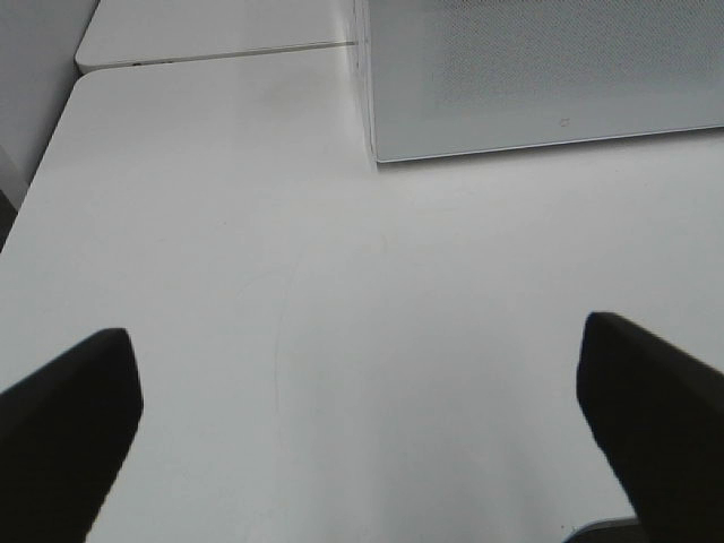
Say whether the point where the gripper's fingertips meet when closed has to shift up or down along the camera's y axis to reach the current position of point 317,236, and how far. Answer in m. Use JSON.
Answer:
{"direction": "up", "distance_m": 0.040}

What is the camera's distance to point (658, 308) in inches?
16.34

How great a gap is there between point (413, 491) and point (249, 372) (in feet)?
0.467

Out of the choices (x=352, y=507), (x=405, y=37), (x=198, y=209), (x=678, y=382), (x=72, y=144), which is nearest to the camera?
(x=678, y=382)

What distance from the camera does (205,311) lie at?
448 mm

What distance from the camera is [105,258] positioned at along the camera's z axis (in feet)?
1.626

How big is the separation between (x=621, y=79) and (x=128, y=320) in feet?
1.494

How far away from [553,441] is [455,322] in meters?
0.105

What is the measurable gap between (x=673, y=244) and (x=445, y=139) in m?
0.208

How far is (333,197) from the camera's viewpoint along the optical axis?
52.5 centimetres

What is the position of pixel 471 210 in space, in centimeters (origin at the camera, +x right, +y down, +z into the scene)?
(9.9, -3.2, 49.7)

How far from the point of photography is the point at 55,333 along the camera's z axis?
0.446 m

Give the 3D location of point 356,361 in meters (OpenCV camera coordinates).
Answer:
(-0.002, 0.084, 0.406)

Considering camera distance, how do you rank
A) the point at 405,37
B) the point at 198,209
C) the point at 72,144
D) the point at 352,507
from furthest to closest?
the point at 72,144, the point at 198,209, the point at 405,37, the point at 352,507

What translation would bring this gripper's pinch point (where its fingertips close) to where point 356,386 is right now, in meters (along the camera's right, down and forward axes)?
(-0.002, 0.067, 0.273)

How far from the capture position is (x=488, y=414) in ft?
1.221

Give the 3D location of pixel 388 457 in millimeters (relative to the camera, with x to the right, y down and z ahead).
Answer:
(18, 135, 358)

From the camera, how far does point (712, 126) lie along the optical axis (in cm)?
52.5

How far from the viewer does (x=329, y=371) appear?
402 mm

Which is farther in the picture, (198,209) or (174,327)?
(198,209)

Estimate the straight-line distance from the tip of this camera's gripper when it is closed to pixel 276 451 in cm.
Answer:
27.2

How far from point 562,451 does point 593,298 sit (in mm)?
126

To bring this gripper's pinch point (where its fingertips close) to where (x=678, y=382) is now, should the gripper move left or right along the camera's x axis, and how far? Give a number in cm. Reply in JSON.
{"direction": "right", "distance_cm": 5.1}

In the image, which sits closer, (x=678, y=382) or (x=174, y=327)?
(x=678, y=382)

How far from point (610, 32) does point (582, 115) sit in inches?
3.09

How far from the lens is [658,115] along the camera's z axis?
1.678 feet

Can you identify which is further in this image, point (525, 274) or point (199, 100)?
point (199, 100)
